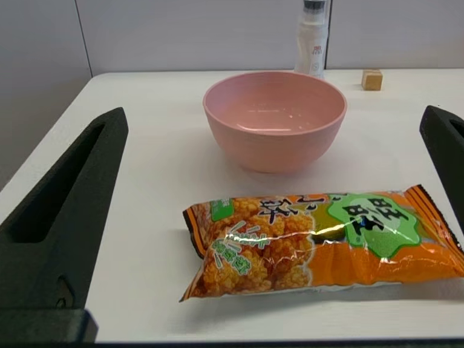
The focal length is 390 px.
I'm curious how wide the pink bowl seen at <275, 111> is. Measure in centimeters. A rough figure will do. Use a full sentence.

The real-world width of the pink bowl seen at <275, 111> is close to 13 centimeters.

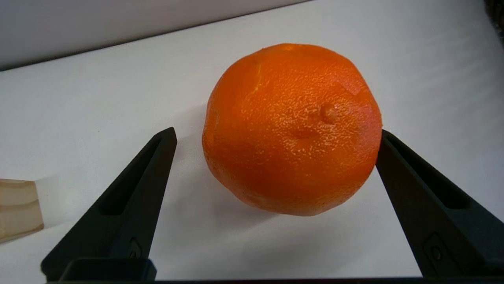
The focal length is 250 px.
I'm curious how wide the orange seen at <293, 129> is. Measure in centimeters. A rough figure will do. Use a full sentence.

The real-world width of the orange seen at <293, 129> is close to 6 centimeters.

